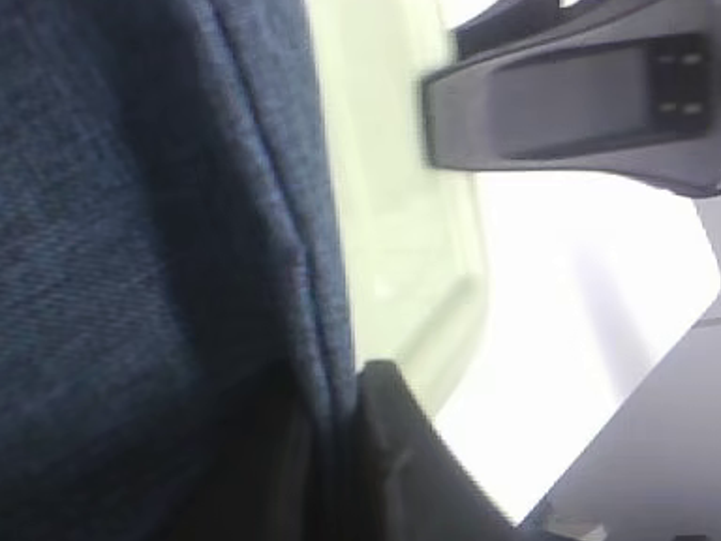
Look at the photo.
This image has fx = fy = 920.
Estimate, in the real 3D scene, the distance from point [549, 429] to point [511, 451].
around 0.039 m

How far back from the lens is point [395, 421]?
around 0.100 m

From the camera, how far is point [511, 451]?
around 0.552 m

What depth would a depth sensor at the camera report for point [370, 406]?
around 0.103 m

